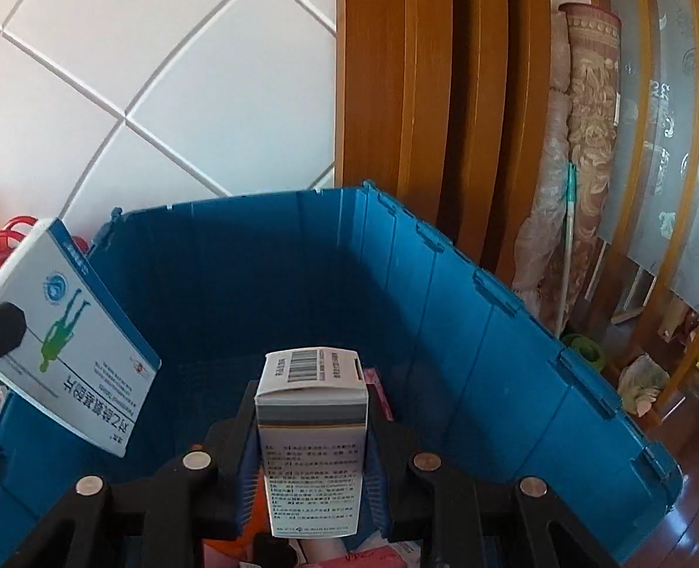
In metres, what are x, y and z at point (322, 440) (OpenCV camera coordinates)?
(-0.007, 0.043, 0.092)

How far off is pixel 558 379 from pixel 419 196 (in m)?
0.543

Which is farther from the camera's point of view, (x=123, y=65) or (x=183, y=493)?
(x=123, y=65)

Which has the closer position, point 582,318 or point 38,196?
point 38,196

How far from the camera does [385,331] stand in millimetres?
503

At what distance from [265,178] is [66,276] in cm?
65.9

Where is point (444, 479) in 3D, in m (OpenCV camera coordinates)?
(0.022, 0.043, 0.070)

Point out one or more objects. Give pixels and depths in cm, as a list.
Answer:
- small upright white carton (310, 431): 9.1 cm

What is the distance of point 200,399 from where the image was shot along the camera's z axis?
1.757 feet

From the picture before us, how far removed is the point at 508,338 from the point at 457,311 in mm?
74

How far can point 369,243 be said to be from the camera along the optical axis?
54.4cm

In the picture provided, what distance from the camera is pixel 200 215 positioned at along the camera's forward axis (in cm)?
50.0

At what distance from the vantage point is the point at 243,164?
2.325 feet

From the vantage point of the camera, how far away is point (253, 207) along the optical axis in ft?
1.717

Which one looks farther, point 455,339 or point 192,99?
point 192,99

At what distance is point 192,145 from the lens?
652 millimetres

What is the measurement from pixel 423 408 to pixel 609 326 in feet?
3.718

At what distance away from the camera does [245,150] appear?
695 mm
